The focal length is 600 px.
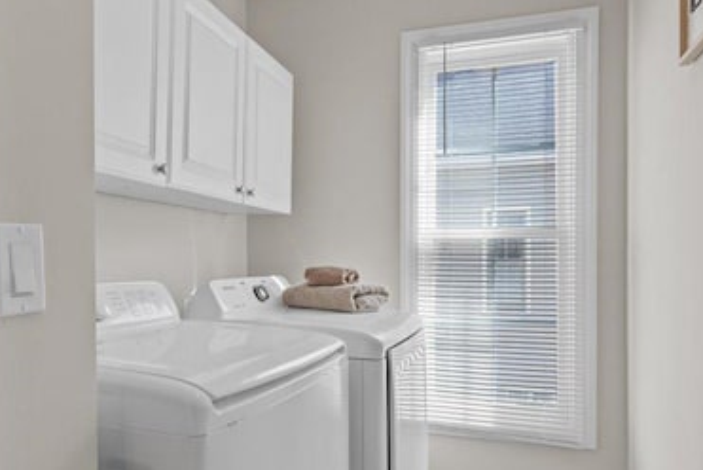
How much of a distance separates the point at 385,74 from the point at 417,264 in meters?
0.91

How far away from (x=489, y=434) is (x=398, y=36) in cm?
186

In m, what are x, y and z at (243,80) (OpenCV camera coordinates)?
(-0.43, -0.60, 2.34)

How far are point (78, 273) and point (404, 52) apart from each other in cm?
226

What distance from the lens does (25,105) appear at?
0.76 meters

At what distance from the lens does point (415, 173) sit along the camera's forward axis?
2.80 meters

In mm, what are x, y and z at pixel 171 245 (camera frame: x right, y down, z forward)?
(-720, 43, 2353)

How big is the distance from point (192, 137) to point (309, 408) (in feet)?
3.41

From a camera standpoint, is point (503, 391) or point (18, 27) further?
point (503, 391)

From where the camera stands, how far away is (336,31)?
9.65 feet

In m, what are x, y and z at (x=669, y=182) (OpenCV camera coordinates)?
(0.97, -0.16, 1.89)

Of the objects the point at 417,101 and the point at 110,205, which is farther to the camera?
the point at 417,101

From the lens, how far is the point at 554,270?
2.64 m

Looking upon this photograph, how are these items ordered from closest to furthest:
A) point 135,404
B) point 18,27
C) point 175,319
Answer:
point 18,27, point 135,404, point 175,319

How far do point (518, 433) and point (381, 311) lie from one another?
2.84ft

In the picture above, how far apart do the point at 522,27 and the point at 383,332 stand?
62.4 inches

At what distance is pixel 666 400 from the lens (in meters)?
1.93

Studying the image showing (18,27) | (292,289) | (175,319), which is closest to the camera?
(18,27)

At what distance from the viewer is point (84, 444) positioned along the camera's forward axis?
863 mm

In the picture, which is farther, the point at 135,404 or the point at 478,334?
the point at 478,334

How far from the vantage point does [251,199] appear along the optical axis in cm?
241

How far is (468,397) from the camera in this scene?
2716 mm

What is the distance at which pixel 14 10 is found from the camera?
0.75m
